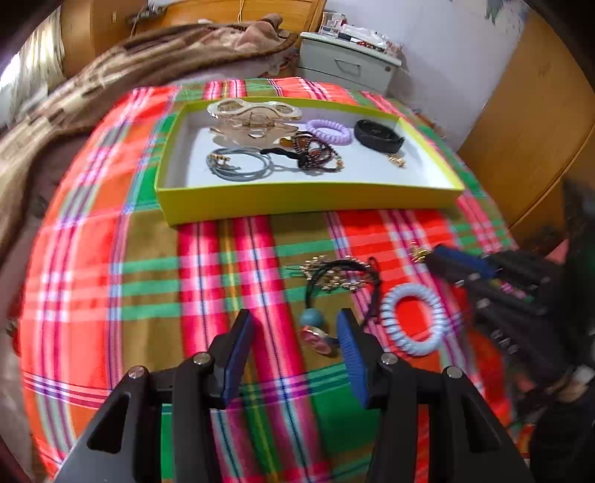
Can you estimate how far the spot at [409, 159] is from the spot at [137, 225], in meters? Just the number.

0.30

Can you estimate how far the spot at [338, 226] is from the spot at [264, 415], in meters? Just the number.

0.14

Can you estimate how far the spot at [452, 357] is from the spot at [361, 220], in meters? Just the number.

0.13

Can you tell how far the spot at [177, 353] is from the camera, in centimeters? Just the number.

11

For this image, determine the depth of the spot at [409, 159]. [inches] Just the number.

10

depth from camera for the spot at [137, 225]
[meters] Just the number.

0.14

